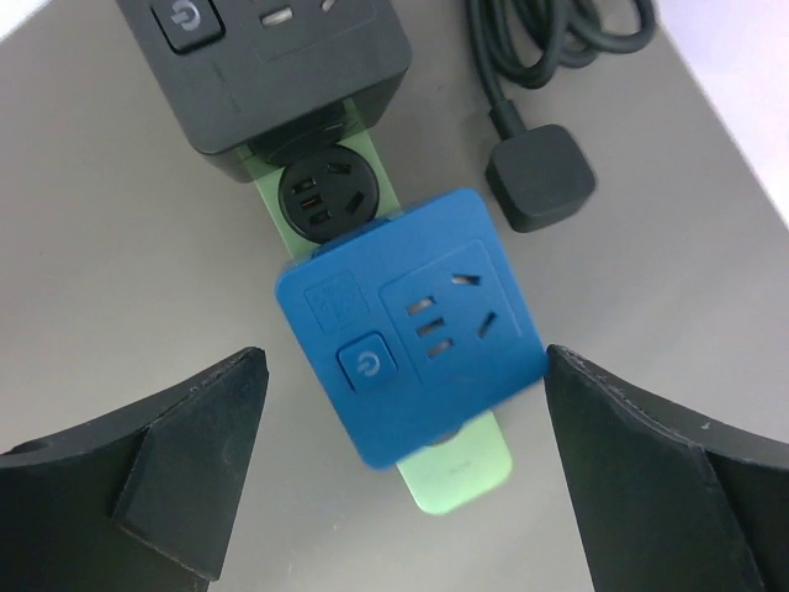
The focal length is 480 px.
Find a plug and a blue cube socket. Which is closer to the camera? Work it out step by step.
Plug: pixel (540, 175), depth ≈ 19.0 cm
Blue cube socket: pixel (409, 317), depth ≈ 12.7 cm
Depths: 12.7 < 19.0
Answer: blue cube socket
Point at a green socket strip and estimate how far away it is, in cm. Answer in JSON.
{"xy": [459, 469], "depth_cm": 19.8}
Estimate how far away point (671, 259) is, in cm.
24.3
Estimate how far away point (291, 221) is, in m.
0.18
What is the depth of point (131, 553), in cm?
7.8
